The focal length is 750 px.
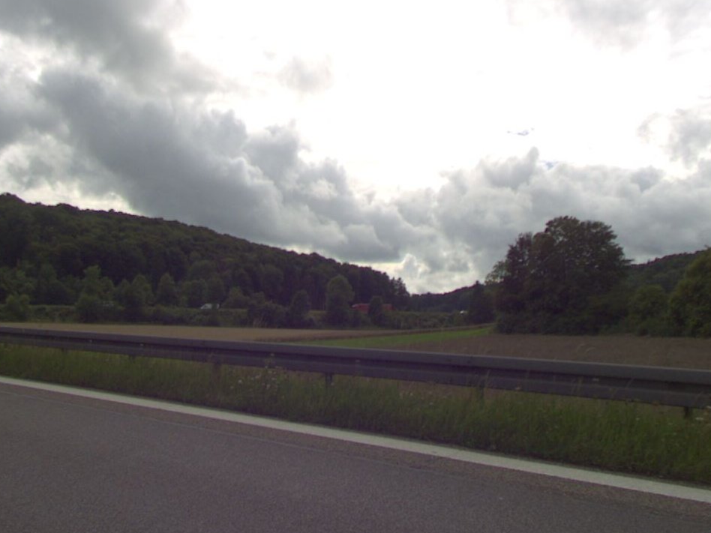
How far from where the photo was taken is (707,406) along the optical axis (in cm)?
621

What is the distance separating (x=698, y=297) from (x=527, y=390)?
79.4m

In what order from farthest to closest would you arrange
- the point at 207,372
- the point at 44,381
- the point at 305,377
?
the point at 44,381, the point at 207,372, the point at 305,377

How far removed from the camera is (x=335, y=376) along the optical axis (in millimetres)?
8673

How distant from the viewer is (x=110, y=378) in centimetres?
1033

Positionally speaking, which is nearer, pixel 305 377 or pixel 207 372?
pixel 305 377

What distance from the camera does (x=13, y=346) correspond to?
513 inches

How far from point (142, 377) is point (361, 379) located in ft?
10.8

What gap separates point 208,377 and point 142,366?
1.29 metres

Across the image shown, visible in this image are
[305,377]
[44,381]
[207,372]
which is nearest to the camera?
[305,377]

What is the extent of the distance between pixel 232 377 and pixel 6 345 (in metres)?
5.43

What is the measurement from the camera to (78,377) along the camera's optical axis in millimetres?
10817

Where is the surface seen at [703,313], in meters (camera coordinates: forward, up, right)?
(76.72, -4.61, 34.49)

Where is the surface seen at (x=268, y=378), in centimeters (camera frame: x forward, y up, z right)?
(946, -138, -112)

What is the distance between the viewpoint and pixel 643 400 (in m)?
6.41

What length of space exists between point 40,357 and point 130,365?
181 centimetres

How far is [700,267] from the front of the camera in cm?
8133

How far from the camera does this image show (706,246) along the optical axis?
269 feet

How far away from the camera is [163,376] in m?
9.88

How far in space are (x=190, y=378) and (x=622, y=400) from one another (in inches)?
228

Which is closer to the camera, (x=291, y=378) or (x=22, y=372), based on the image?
(x=291, y=378)

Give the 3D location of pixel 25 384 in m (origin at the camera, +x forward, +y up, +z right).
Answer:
(10.99, -1.72, -4.98)

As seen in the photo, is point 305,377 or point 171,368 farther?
point 171,368
